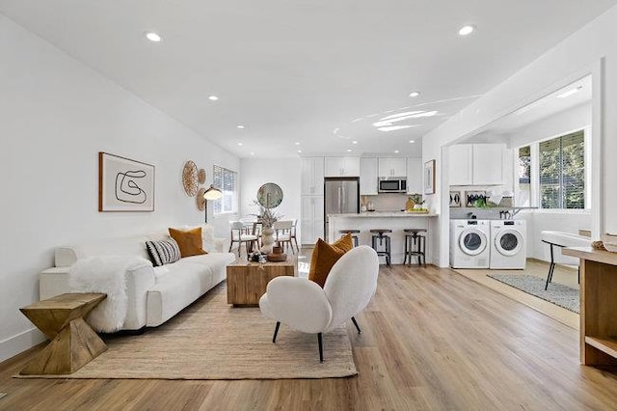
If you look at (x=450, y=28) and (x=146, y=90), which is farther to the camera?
(x=146, y=90)

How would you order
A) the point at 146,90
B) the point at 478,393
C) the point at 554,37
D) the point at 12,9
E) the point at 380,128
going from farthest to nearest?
the point at 380,128
the point at 146,90
the point at 554,37
the point at 12,9
the point at 478,393

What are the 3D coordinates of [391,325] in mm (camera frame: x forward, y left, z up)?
(2938, -789, -1136)

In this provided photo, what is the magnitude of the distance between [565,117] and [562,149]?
0.65m

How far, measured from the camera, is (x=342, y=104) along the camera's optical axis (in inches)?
171

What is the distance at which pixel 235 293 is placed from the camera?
11.4 feet

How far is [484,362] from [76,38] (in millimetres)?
4113

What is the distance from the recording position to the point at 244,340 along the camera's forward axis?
263 cm

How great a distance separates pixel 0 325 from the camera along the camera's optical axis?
2.30m

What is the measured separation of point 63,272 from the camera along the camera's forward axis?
2.57 m

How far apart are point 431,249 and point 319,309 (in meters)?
4.51

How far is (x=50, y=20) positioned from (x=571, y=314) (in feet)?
17.7

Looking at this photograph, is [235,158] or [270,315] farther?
[235,158]

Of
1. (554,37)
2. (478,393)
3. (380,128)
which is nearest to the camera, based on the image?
(478,393)

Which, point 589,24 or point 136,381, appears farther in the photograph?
point 589,24

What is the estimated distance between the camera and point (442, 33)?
2.59 m

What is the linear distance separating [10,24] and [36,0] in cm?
48

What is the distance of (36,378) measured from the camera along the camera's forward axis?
206 cm

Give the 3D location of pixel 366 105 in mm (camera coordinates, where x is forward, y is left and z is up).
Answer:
(4395, -826, 1413)

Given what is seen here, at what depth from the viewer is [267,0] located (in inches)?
84.7

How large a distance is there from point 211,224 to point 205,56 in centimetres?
433

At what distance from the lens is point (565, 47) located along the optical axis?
8.87ft

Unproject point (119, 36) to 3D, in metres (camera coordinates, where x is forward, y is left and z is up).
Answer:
(2.57, 1.57, 1.40)
